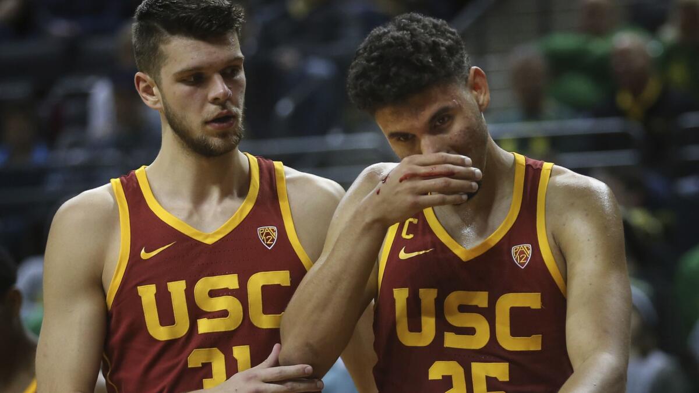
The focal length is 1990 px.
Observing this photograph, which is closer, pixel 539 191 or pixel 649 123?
pixel 539 191

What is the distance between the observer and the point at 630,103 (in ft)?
52.4

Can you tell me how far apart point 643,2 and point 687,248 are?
575cm

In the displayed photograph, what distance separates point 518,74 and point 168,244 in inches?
364

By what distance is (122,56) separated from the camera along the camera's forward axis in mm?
20516

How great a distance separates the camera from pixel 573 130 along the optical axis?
1548cm

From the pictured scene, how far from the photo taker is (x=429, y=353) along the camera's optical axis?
671cm

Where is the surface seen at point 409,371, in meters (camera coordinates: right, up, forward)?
(0.20, -0.59, 6.75)

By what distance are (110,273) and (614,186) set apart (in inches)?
306

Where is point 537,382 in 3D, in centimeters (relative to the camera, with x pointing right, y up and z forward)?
(61, -61, 649)

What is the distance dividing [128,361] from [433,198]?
4.59 feet

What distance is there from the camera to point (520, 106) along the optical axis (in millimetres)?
16422

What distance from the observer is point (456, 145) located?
6.48 m

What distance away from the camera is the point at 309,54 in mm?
19844

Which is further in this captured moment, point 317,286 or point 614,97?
point 614,97

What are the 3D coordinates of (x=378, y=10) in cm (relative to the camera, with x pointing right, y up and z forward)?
(29, 188, 2005)

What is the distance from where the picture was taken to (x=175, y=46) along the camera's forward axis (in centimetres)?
710

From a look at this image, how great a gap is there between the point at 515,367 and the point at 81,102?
641 inches

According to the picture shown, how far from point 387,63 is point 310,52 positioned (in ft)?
43.9

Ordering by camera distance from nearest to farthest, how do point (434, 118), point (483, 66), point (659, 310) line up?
point (434, 118) < point (659, 310) < point (483, 66)

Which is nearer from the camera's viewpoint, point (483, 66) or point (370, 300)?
point (370, 300)

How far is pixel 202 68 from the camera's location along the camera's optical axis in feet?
23.0

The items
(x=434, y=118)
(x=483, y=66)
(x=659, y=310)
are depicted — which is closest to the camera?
(x=434, y=118)
